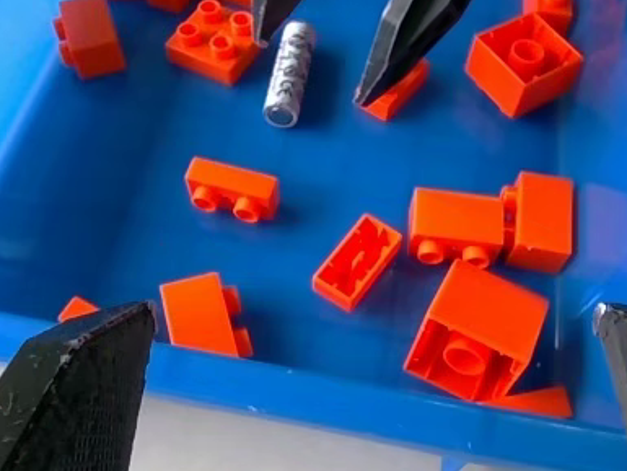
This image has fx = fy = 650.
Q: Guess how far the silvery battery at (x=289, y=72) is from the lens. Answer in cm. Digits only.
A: 24.1
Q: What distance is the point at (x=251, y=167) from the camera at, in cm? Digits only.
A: 23.5
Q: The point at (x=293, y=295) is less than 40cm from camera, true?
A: yes
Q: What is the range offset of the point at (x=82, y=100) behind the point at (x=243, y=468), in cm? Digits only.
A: 6.3
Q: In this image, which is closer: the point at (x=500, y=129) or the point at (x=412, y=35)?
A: point at (x=412, y=35)
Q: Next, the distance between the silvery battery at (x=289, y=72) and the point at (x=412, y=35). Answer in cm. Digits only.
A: 6.2
